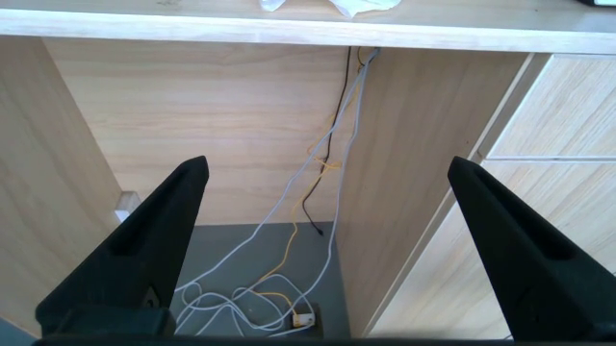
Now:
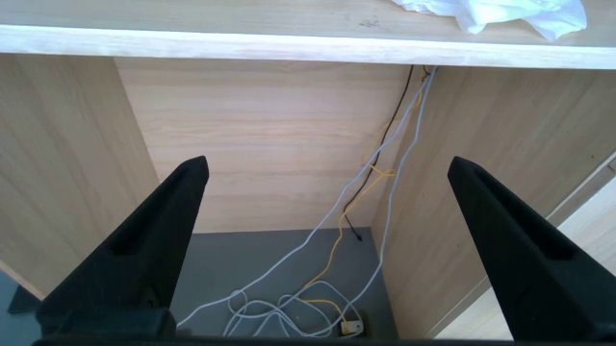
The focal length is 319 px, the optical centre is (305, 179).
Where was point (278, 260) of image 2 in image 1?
[236, 253]
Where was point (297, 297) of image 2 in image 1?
[252, 290]
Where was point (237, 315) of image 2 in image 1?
[189, 307]
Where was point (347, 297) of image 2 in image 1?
[301, 290]
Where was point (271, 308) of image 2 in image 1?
[224, 301]
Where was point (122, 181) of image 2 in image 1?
[61, 170]
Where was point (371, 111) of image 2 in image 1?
[315, 104]
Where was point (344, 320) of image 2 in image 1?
[294, 313]
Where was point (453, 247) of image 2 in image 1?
[383, 239]
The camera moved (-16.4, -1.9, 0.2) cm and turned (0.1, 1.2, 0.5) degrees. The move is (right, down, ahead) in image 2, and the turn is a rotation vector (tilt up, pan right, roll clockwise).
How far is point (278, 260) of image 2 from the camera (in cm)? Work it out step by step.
In image 1: (236, 253)
Lens distortion: small
Corrected for the turn = (236, 253) rotated by (-0.1, -1.2, -0.5) degrees = (230, 255)
Parallax in x = 230 - 278 = -48 px
Pixels from centre = 230 - 305 = -75 px
Depth = (focal length * move right - pixels from centre * move ahead) / parallax = (319 * (-16.4) - (-75) * 0.2) / (-48) = (-5231.6 - (-15)) / (-48) = -5216.6 / (-48) = 108.7 cm
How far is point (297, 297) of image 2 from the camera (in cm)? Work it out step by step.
In image 1: (252, 290)
Lens distortion: small
Corrected for the turn = (252, 290) rotated by (-0.1, -1.2, -0.5) degrees = (246, 292)
Parallax in x = 246 - 297 = -51 px
Pixels from centre = 246 - 305 = -59 px
Depth = (focal length * move right - pixels from centre * move ahead) / parallax = (319 * (-16.4) - (-59) * 0.2) / (-51) = (-5231.6 - (-11.8)) / (-51) = -5219.8 / (-51) = 102.3 cm
